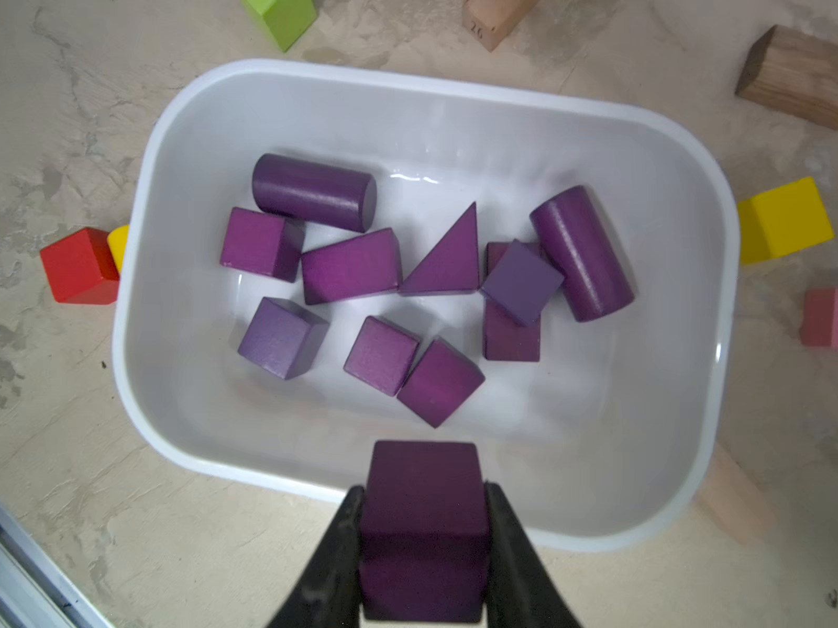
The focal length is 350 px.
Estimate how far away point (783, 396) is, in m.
0.197
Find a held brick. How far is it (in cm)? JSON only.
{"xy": [423, 543], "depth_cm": 7.8}
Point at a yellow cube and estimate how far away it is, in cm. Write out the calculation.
Position in the image: (785, 220)
Edge pixels: (768, 191), (790, 253)
Span in the image = sqrt((790 - 768)^2 + (253 - 191)^2) = 66 px
Actual span: about 3.0 cm
Depth = focal length * actual span / span in the image = 350 * 3.0 / 66 = 15.9 cm
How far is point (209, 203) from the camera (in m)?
0.185
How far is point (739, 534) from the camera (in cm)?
18.4
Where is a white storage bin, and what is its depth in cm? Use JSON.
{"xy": [416, 92], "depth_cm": 15.3}
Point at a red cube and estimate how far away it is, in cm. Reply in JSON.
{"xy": [80, 266], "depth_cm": 19.3}
